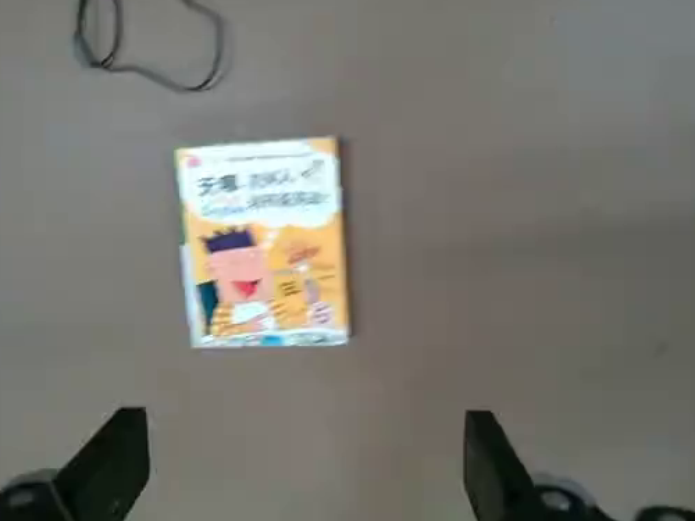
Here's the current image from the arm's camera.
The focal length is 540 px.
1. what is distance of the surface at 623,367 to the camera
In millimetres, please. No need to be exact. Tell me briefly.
I'd say 649 mm.
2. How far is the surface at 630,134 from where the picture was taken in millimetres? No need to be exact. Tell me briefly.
Around 585 mm.
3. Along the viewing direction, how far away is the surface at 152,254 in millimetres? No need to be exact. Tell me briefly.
Somewhere near 640 mm.
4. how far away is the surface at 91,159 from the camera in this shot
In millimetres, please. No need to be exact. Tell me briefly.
The depth is 617 mm.
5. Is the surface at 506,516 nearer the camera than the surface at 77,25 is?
yes
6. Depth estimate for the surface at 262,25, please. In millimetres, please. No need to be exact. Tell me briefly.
Depth: 575 mm.
